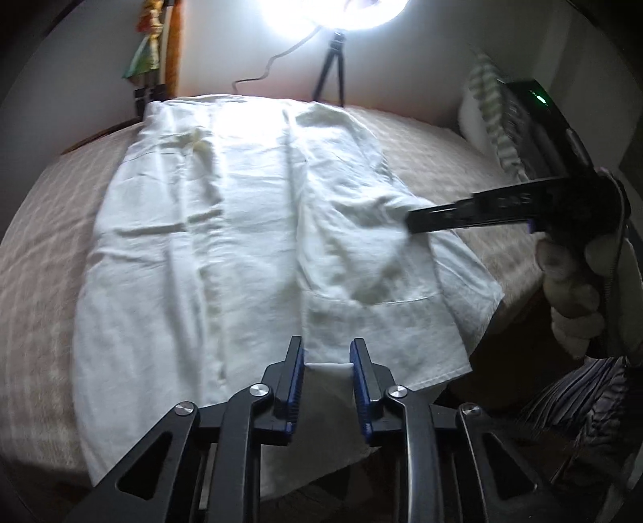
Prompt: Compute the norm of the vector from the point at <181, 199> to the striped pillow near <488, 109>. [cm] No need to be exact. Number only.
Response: 95

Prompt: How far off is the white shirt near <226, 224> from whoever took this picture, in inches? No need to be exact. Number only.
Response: 7

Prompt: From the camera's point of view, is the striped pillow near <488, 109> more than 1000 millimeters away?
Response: No.

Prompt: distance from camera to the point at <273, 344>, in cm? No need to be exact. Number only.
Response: 13

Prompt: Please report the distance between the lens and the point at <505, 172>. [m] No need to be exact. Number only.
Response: 0.58

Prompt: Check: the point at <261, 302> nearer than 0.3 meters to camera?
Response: Yes.

